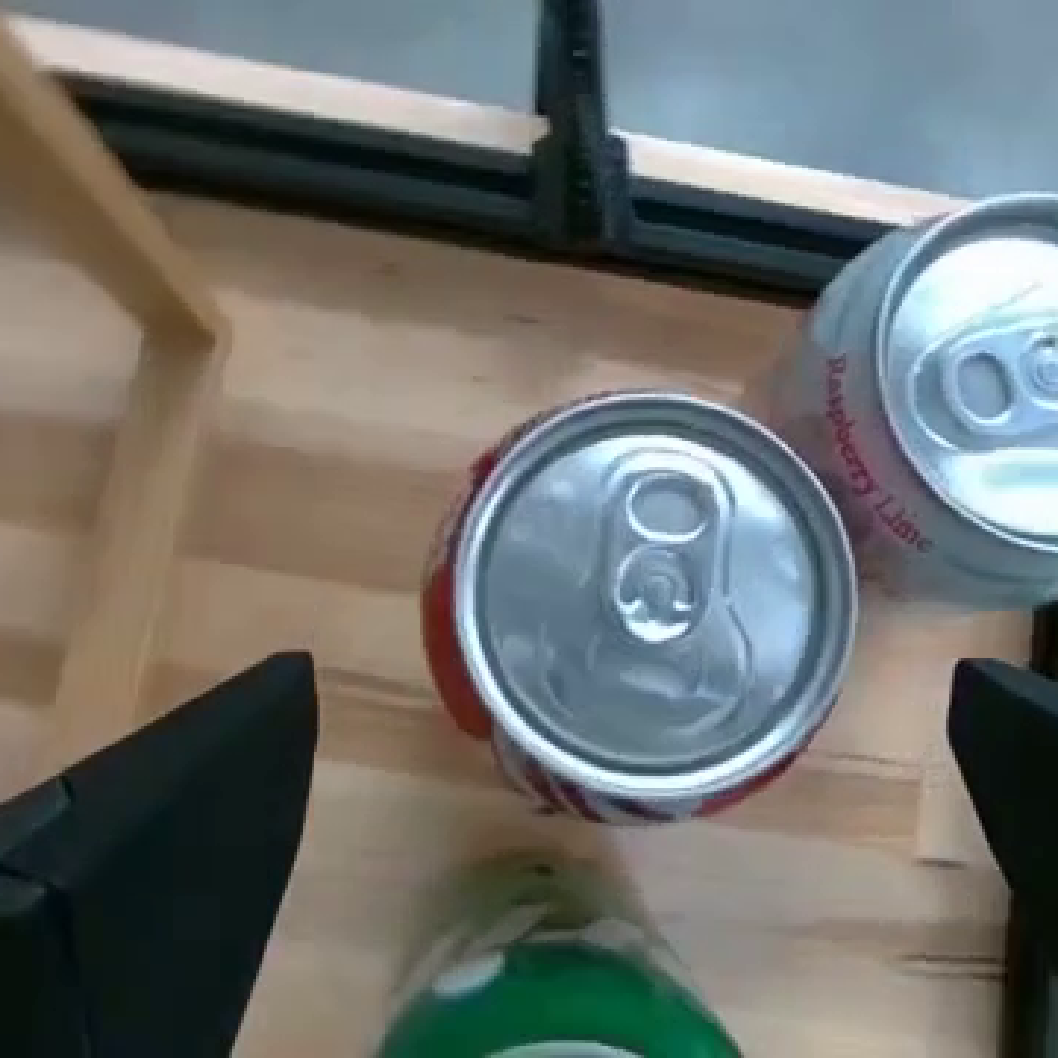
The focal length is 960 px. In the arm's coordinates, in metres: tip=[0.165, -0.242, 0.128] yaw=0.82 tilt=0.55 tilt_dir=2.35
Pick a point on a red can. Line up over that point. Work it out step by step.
Red can: at (636, 601)
Going straight down, the gripper lands at: (643, 693)
Gap right in the image ≈ -0.001 m
Gap up in the image ≈ 0.013 m
Image right, in the arm's axes = (cos(yaw), sin(yaw)) = (cos(0.82), sin(0.82)) = (0.682, 0.731)
Image up, in the arm's axes = (-sin(yaw), cos(yaw)) = (-0.731, 0.682)
Move = gap right · image right + gap up · image up = -0.001 · (0.682, 0.731) + 0.013 · (-0.731, 0.682) = (-0.010, 0.008) m
New position = tip + move = (0.165, -0.242) + (-0.010, 0.008) = (0.155, -0.234) m
Length of the move = √((-0.010)² + 0.008²) = 0.013 m
Lined up before moving (within 0.02 m)? 0.013 < 0.02, so yes
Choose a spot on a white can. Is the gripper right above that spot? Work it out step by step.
White can: at (1021, 383)
Going straight down, the gripper lands at: (643, 693)
Gap right in the image ≈ 0.055 m
Gap up in the image ≈ 0.045 m
Image right, in the arm's axes = (cos(yaw), sin(yaw)) = (cos(0.82), sin(0.82)) = (0.682, 0.731)
Image up, in the arm's axes = (-sin(yaw), cos(yaw)) = (-0.731, 0.682)
Move = gap right · image right + gap up · image up = 0.055 · (0.682, 0.731) + 0.045 · (-0.731, 0.682) = (0.005, 0.071) m
New position = tip + move = (0.165, -0.242) + (0.005, 0.071) = (0.170, -0.171) m
Length of the move = √(0.005² + 0.071²) = 0.071 m
Lined up (within 0.02 m)? 0.071 ≥ 0.02, so no
